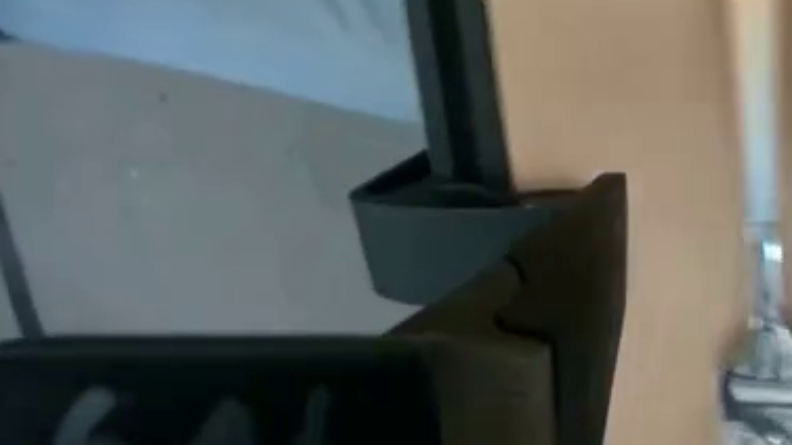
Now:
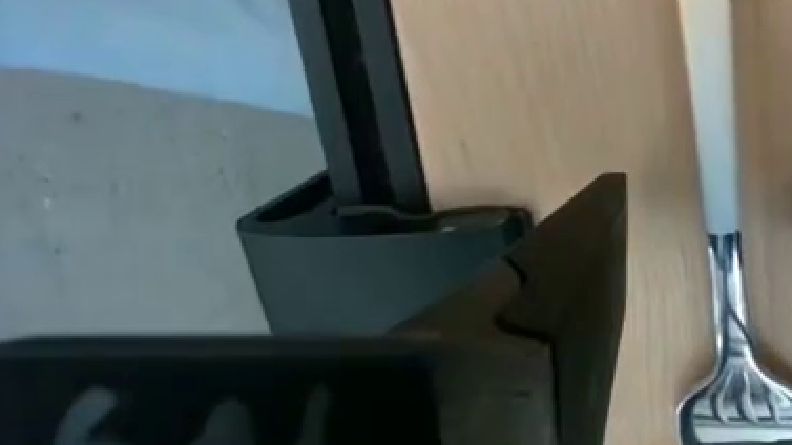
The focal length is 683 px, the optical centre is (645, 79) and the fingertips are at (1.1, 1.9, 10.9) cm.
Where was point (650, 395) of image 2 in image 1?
[697, 356]
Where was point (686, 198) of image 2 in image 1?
[732, 184]
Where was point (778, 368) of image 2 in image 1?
out of view
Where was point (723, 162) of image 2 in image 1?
[766, 153]
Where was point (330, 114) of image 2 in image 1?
[433, 102]
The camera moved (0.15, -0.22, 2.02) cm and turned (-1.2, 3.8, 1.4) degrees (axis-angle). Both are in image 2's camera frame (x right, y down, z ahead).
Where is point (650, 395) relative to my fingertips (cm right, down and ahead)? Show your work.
Same point in image 1: (697, 356)
Lens distortion: small
Without the rotation = (697, 356) rotated by (1.2, -3.8, -1.4) degrees = (658, 338)
Shift in y = 338 − 395 = -57 px
Pixels from centre = 338 − 79 = 259 px
Depth = (focal length × move down − pixels from centre × move ahead) ÷ shift = (683 × (-0.22) − 259 × 2.02) ÷ (-57) = (-150.26 − 523.18) ÷ (-57) = -673.44 ÷ (-57) = 11.8 cm
Right of the camera = (x − centre x) × depth ÷ focal length = (650 − 645) × 11.8 ÷ 683 = 0.1 cm
Down from the camera = (y − centre y) × depth ÷ focal length = (395 − 79) × 11.8 ÷ 683 = 5.5 cm
From the fingertips = (right, down, depth) − fingertips = (0.1, 5.5, 11.8) − (1.1, 1.9, 10.9) = (-1.0, 3.6, 0.9) cm
Between the fingers? no
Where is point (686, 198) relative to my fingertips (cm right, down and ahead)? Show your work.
Same point in image 1: (732, 184)
Lens distortion: small
Without the rotation = (732, 184) rotated by (1.2, -3.8, -1.4) degrees = (688, 167)
Shift in y = 167 − 198 = -31 px
Pixels from centre = 167 − 79 = 88 px
Depth = (focal length × move down − pixels from centre × move ahead) ÷ shift = (683 × (-0.22) − 88 × 2.02) ÷ (-31) = (-150.26 − 177.76) ÷ (-31) = -328.02 ÷ (-31) = 10.6 cm
Right of the camera = (x − centre x) × depth ÷ focal length = (686 − 645) × 10.6 ÷ 683 = 0.6 cm
Down from the camera = (y − centre y) × depth ÷ focal length = (198 − 79) × 10.6 ÷ 683 = 1.8 cm
From the fingertips = (right, down, depth) − fingertips = (0.6, 1.8, 10.6) − (1.1, 1.9, 10.9) = (-0.5, -0.1, -0.3) cm
Between the fingers? yes
